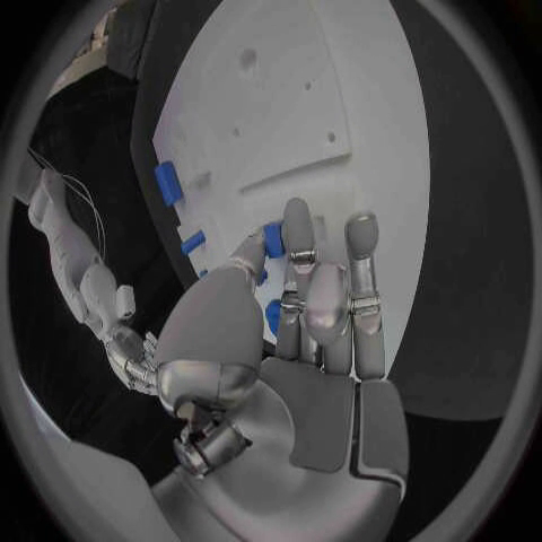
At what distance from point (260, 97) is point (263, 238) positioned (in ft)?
0.308

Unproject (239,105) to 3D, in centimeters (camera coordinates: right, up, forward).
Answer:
(-3.1, 11.6, 10.4)

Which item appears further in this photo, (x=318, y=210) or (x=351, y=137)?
(x=318, y=210)

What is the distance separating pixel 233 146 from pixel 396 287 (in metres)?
0.179

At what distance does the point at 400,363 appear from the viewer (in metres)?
0.141

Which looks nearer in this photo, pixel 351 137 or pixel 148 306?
pixel 351 137

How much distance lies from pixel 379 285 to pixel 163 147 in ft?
1.215

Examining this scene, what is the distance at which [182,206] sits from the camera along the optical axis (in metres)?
0.263

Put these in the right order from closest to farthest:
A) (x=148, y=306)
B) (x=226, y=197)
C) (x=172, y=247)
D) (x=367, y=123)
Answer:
1. (x=367, y=123)
2. (x=226, y=197)
3. (x=172, y=247)
4. (x=148, y=306)

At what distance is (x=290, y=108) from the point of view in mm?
86

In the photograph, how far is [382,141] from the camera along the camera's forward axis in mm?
71

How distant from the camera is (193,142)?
0.146 m

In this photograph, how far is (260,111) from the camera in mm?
98

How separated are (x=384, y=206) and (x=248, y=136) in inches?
4.58

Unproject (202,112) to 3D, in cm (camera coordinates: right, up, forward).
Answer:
(-8.2, 14.4, 12.9)

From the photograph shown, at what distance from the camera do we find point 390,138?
0.221ft

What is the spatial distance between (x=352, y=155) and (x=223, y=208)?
159 mm

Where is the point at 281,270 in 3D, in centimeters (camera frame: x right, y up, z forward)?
(0.7, 0.2, 18.1)

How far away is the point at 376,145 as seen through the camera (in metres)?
0.074

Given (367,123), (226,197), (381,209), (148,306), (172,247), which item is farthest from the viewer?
(148,306)

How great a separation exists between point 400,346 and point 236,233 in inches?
8.85

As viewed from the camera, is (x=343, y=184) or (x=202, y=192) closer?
(x=343, y=184)

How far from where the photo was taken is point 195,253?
0.286 metres
